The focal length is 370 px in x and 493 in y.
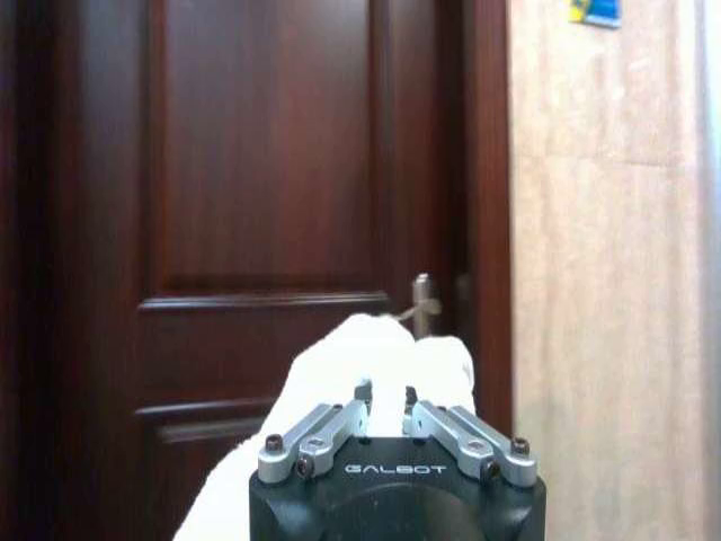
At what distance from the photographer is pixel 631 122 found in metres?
0.741

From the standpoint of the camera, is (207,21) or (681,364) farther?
(681,364)

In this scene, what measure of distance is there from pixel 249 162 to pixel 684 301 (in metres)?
0.910

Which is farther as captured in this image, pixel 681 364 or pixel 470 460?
pixel 681 364

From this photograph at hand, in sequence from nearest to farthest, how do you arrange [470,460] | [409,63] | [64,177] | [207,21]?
[470,460], [64,177], [207,21], [409,63]

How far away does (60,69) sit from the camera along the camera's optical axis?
582mm

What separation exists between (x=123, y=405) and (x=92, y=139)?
333 millimetres

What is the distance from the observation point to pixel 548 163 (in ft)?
2.282

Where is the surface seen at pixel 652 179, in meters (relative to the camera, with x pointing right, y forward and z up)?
(0.600, 0.751, 0.153)

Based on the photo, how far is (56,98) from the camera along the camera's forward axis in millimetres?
576

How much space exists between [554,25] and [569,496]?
68.3cm

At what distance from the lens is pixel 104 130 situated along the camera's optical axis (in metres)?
0.605

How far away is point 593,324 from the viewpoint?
0.710m

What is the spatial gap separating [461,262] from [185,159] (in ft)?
1.698

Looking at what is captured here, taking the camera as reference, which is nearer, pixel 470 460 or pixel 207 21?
pixel 470 460

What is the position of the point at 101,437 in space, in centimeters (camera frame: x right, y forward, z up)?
(-42.7, 59.1, -19.5)

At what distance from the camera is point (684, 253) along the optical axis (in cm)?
76.6

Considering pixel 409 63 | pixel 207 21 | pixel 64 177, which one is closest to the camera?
pixel 64 177

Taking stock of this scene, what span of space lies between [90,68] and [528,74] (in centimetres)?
77.3

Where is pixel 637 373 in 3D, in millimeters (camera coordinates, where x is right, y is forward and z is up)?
(552, 732, -145)

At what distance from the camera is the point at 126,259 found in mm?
610

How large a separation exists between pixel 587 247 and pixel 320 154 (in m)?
0.536

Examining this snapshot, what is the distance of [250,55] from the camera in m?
0.661
